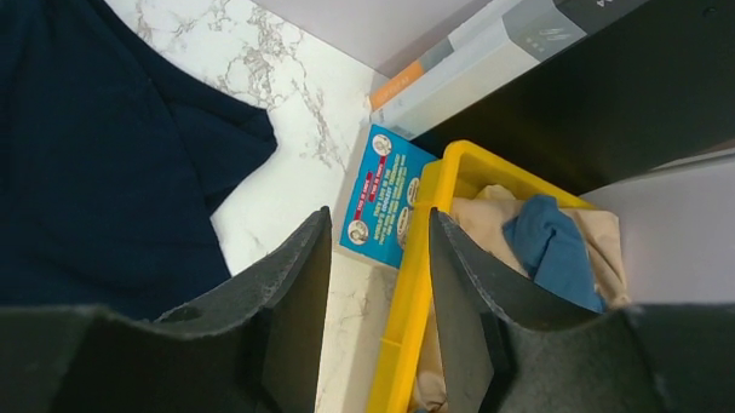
Judging by the photo, is the yellow tray @ (466,168) left of the gripper fingertips or right of them?
[a] left
[b] right
b
Using the wrist camera's axes, express the position of the yellow tray @ (466,168) relative to the navy cloth @ (122,153) as left/right, up/down and forward/back distances.
[a] 10.7 inches left, then 0.6 inches down, then 3.9 inches forward
[b] 10.7 inches right, then 0.6 inches down, then 3.9 inches forward
b
